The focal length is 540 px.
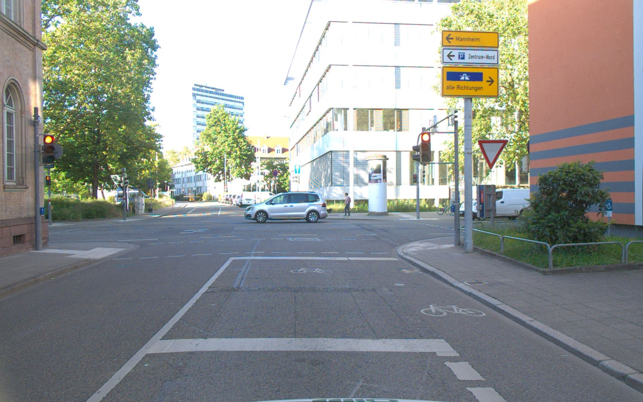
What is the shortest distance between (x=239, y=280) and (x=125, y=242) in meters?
10.9

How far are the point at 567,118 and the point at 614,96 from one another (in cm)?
227

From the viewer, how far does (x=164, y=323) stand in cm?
676

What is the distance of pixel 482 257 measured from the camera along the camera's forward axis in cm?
1278

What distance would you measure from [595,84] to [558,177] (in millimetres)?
6625

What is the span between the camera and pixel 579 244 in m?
11.0

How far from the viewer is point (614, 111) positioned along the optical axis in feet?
50.3

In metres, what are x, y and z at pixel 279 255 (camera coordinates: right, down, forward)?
(-1.24, 1.44, 14.09)

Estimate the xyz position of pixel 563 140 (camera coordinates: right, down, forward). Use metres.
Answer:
(7.78, -1.79, 17.79)

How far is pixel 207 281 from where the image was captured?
9.96 metres

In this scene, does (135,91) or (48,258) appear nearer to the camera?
(48,258)

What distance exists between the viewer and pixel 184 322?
672 centimetres

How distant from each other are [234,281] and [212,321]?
3382mm

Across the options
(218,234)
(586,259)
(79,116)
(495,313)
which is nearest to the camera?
(495,313)

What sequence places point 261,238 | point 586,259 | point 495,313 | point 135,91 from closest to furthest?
point 495,313 < point 586,259 < point 261,238 < point 135,91

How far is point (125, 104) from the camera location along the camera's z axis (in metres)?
37.4

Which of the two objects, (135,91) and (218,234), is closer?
(218,234)

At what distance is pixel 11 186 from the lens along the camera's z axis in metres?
14.9

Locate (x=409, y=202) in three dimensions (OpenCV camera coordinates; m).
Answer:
(6.66, 0.38, 43.33)

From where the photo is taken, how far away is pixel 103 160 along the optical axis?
46193 millimetres

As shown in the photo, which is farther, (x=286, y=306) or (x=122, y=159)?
(x=122, y=159)

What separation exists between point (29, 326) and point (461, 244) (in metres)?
11.7

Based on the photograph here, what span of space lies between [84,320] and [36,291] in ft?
11.0
